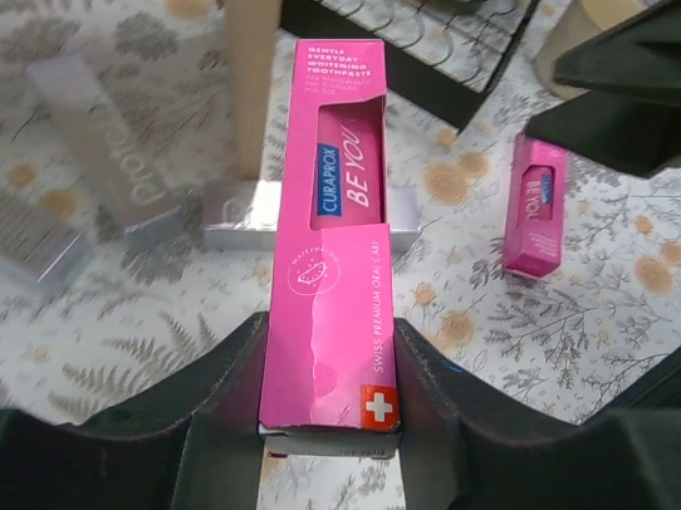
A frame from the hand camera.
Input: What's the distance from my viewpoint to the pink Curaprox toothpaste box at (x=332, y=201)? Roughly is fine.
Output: 16cm
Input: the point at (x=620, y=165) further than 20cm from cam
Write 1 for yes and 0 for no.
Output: 1
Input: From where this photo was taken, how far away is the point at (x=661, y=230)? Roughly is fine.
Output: 50cm
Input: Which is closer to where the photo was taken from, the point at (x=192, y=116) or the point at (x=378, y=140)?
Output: The point at (x=378, y=140)
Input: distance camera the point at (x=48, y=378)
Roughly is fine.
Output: 32cm
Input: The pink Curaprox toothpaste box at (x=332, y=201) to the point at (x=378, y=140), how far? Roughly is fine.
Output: 4cm
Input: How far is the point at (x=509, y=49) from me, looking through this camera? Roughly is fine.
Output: 50cm
